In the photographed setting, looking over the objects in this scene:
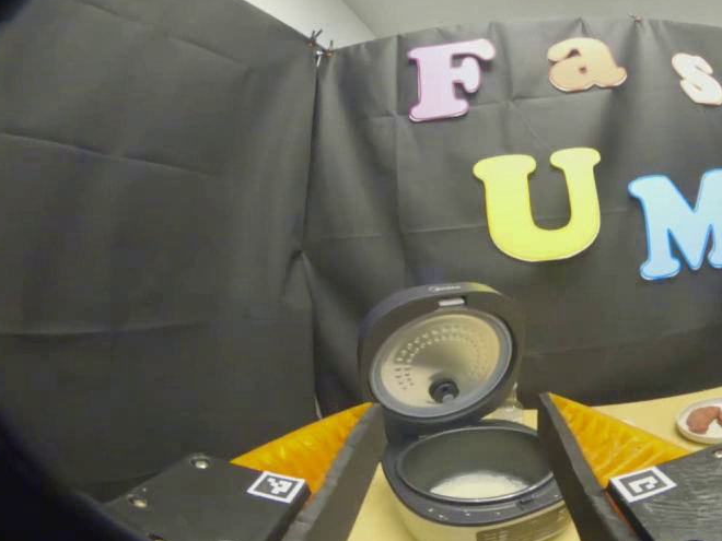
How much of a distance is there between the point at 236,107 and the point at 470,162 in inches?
28.53

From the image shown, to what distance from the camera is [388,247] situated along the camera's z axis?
39.98 inches

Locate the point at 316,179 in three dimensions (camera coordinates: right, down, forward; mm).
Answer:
(-157, -331, 1120)

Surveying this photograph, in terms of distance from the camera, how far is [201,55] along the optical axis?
0.75 metres

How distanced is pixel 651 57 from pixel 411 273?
1141 mm

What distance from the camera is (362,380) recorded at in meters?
0.44

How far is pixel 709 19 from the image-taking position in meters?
0.81

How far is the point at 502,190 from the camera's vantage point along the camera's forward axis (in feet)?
2.83

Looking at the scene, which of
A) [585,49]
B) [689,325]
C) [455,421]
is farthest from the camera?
[585,49]

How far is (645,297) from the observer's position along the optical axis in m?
0.68

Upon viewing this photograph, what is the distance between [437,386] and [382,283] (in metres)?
0.56

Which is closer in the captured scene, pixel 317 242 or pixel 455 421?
pixel 455 421

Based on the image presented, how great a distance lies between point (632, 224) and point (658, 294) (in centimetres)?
23.1

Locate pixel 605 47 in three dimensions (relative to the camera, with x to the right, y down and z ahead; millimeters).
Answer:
(744, -828, 700)

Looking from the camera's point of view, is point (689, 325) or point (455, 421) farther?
point (689, 325)

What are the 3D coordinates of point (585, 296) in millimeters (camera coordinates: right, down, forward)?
(566, 94, 761)

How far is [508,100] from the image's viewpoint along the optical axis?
0.86 metres

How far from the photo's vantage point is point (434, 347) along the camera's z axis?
1.488 ft

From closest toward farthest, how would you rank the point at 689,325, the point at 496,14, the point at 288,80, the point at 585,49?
the point at 689,325, the point at 585,49, the point at 288,80, the point at 496,14

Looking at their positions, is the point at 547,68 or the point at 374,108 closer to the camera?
the point at 547,68

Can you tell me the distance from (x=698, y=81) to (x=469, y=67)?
80.2 centimetres

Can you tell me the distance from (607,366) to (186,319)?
1067mm

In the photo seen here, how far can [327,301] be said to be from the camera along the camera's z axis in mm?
1094
